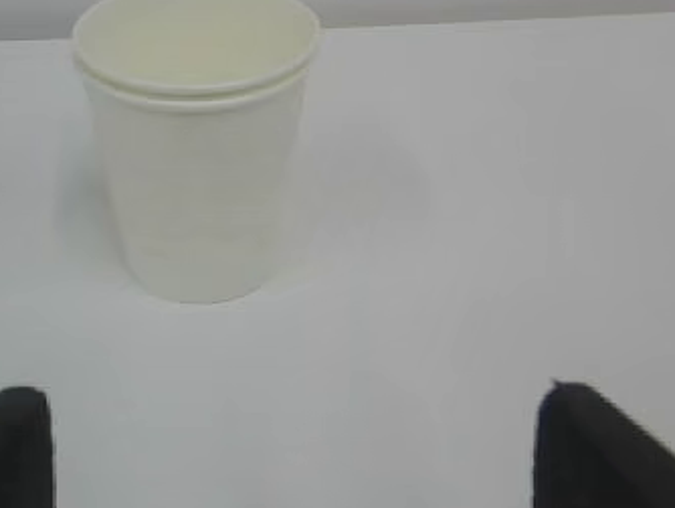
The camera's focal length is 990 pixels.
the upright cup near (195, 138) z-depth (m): 0.273
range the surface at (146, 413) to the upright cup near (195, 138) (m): 0.080
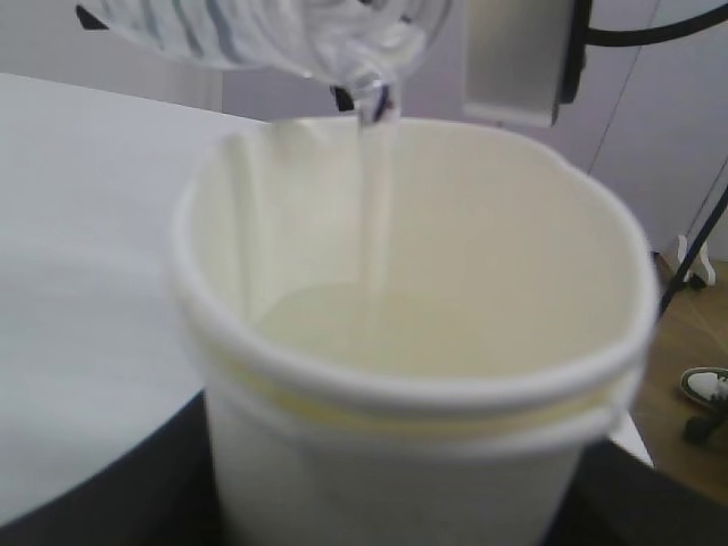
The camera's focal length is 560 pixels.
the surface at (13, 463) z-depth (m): 0.177
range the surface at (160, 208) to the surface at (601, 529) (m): 0.319
